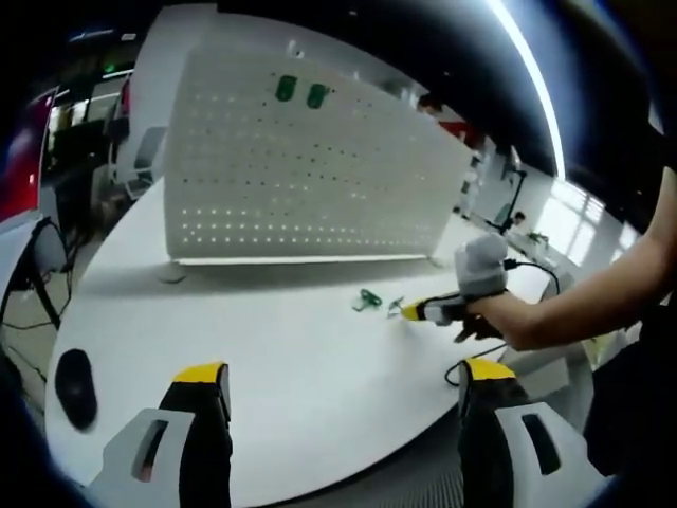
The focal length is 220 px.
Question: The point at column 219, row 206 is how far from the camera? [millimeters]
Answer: 321 mm

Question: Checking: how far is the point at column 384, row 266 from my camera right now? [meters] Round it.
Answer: 0.55 m

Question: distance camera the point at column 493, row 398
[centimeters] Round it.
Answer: 5 cm

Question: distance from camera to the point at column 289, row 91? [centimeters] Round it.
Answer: 27 cm

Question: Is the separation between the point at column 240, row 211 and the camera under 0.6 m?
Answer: yes

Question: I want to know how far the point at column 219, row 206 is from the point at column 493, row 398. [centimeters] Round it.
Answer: 39 cm

